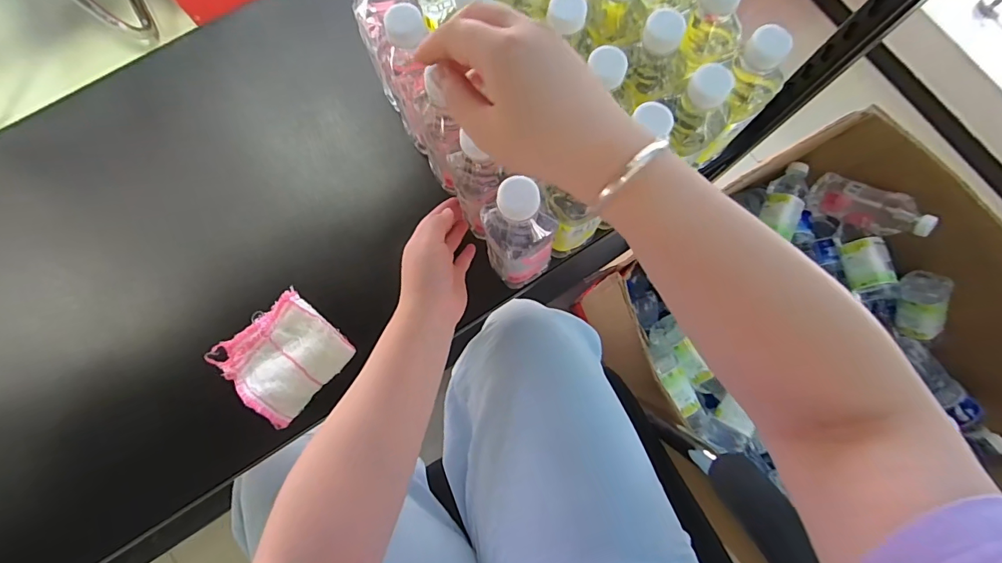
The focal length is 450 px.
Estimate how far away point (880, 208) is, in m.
0.68
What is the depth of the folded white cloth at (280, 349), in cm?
44.6
